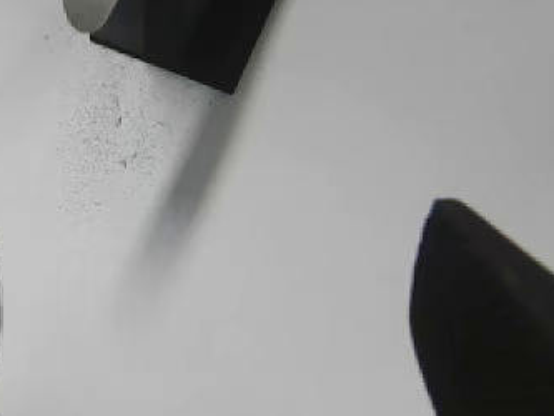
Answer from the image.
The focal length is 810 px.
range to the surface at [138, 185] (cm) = 37
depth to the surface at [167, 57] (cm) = 38
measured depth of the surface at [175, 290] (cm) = 36
